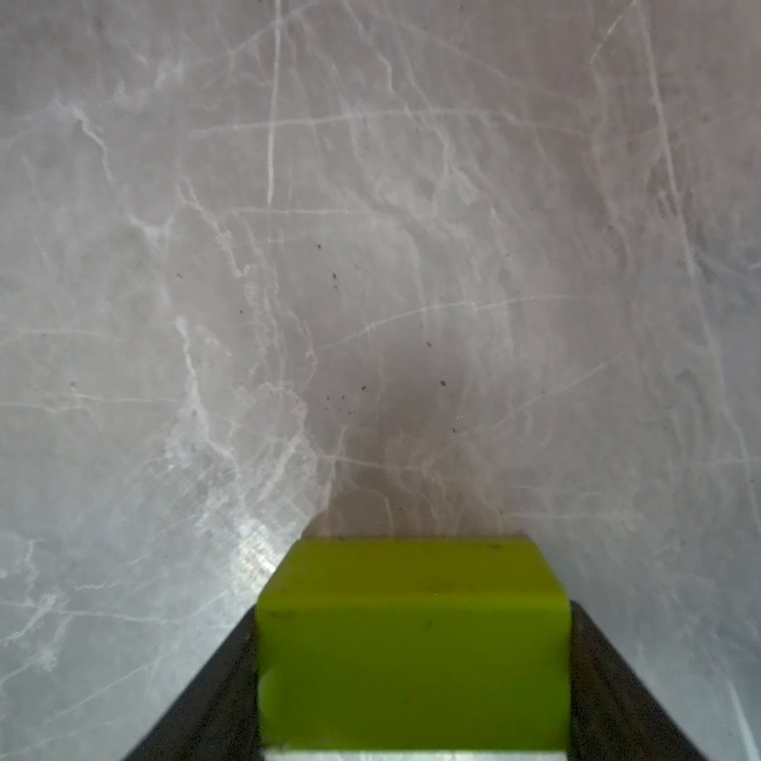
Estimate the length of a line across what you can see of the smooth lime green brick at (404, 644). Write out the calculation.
Real size ≈ 5.7 cm
Opposite edges: (257, 644), (568, 644)
Size in the image = 568 − 257 = 311 px
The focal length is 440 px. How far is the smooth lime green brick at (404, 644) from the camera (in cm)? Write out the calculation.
Depth = focal length × real size / size in the image = 440 × 5.7 / 311 = 8.1 cm
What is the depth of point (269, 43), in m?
0.110
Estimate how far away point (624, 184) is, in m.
0.110
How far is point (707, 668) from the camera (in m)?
0.112
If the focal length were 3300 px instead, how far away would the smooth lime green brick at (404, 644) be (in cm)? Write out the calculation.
Depth = focal length × real size / size in the image = 3300 × 5.7 / 311 = 60.5 cm
